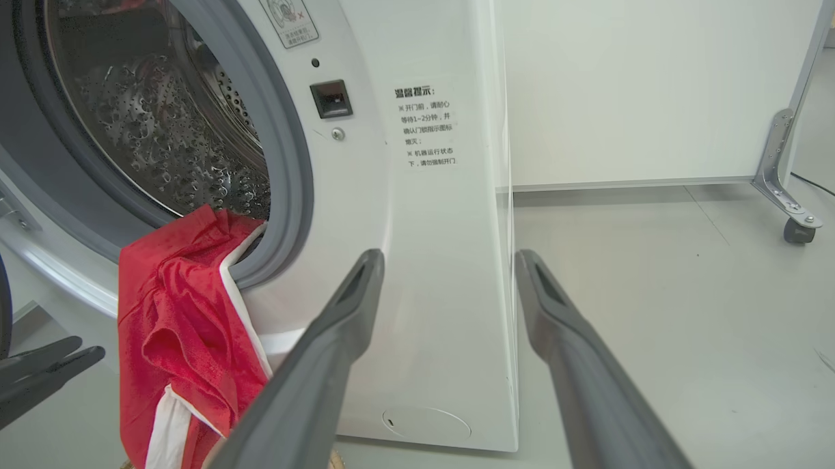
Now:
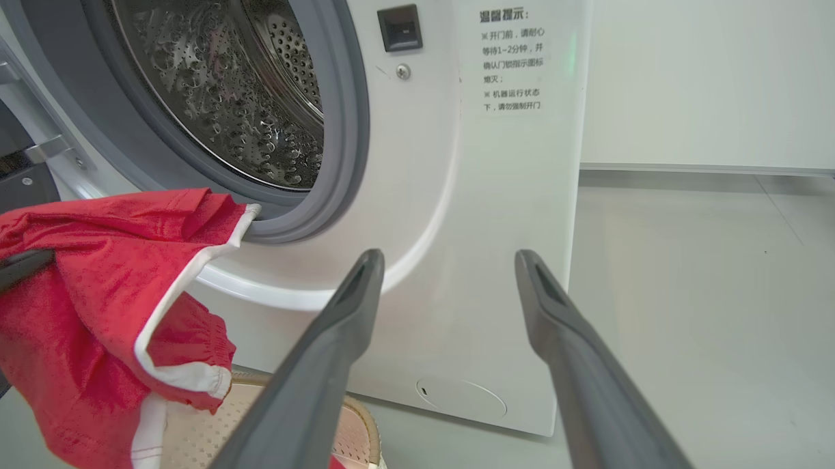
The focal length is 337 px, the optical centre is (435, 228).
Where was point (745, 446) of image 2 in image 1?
[692, 438]
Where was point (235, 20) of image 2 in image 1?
[182, 70]
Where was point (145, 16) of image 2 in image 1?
[89, 74]
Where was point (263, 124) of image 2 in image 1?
[214, 169]
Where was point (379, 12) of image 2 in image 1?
[312, 86]
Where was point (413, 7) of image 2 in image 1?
[341, 82]
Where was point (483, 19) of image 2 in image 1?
[398, 95]
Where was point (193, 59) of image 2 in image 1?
[140, 110]
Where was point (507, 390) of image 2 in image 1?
[467, 411]
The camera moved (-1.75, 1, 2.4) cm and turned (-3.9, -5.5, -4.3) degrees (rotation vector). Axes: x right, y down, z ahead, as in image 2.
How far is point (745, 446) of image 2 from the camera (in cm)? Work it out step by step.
Same point in image 1: (692, 438)
Lens distortion: too large to triangulate
Depth ≈ 36.4 cm
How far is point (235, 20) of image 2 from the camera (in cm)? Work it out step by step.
Same point in image 1: (182, 70)
Lens distortion: too large to triangulate
Depth ≈ 52.4 cm
